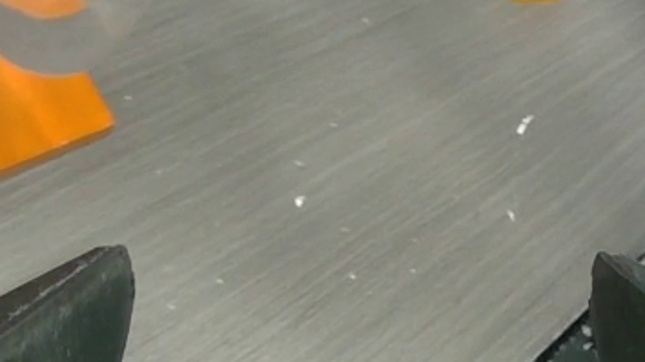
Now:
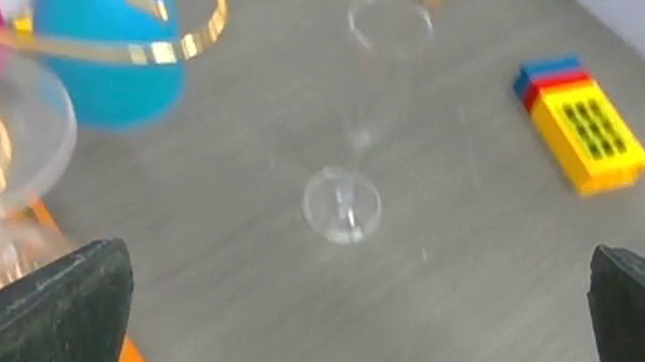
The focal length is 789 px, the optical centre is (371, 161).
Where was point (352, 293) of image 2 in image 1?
[295, 40]
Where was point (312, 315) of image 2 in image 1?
[253, 53]
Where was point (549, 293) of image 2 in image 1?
[473, 84]
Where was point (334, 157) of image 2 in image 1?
out of view
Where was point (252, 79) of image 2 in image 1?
out of view
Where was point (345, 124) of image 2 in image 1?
out of view
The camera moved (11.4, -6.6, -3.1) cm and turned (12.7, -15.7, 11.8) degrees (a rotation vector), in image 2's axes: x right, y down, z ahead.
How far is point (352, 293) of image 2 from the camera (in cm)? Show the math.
Match in image 1: (295, 40)
Lens distortion: small
Without the rotation = (295, 40) rotated by (-12.7, 15.7, -11.8) degrees = (507, 211)
Disparity in x = 507 - 352 = 155 px
Pixels from centre = 507 - 371 = 136 px
Depth = (focal length · move right - pixels from centre · move ahead) / disparity = (789 · 11.4 - 136 · (-3.1)) / 155 = (8994.6 - (-421.6)) / 155 = 9416.2 / 155 = 60.7 cm
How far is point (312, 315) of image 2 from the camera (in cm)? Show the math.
Match in image 1: (253, 53)
Lens distortion: small
Without the rotation = (253, 53) rotated by (-12.7, 15.7, -11.8) degrees = (469, 233)
Disparity in x = 469 - 312 = 157 px
Pixels from centre = 469 - 371 = 98 px
Depth = (focal length · move right - pixels from centre · move ahead) / disparity = (789 · 11.4 - 98 · (-3.1)) / 157 = (8994.6 - (-303.8)) / 157 = 9298.4 / 157 = 59.2 cm
